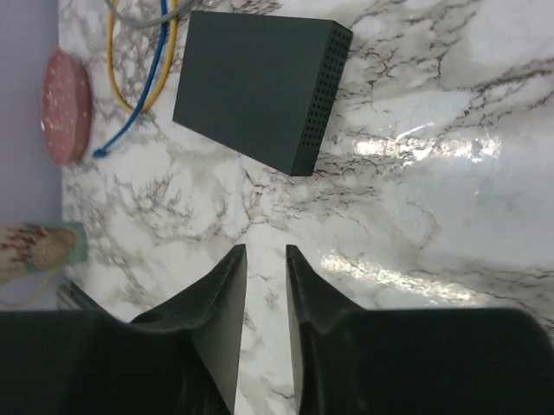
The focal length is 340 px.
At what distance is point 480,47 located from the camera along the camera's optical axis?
173mm

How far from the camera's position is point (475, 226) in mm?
179

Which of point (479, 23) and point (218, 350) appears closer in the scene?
point (218, 350)

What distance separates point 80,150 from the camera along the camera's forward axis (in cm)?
54.2

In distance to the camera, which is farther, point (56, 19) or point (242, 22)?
point (56, 19)

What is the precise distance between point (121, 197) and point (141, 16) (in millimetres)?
232

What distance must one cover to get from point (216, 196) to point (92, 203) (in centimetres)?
32.8

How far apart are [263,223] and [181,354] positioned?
23.0 cm

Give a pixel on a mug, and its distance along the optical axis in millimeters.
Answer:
(39, 246), 518 millimeters

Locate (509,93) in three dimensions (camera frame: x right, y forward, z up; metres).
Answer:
(0.114, 0.166, 0.057)

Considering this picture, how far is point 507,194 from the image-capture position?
169 mm

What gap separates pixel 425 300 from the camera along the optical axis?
0.653 ft

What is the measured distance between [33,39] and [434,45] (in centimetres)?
70.7

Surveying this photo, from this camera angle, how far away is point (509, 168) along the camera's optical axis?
0.549 ft

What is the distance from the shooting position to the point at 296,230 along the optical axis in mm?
262

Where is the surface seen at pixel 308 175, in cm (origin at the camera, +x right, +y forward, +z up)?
(2.1, 24.6, 2.4)

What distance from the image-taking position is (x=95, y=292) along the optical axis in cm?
56.1

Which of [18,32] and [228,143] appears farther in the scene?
[18,32]
